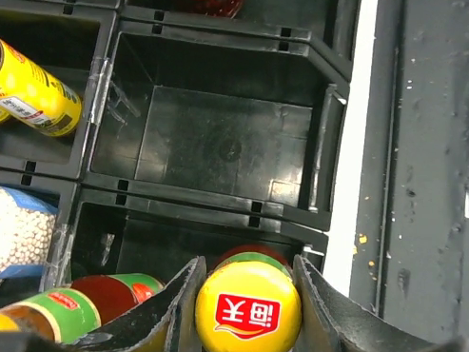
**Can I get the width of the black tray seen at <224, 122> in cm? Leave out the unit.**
12

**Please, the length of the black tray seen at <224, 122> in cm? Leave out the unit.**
17

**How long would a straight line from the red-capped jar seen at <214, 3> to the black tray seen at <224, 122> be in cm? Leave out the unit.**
10

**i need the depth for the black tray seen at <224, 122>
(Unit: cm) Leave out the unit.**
33

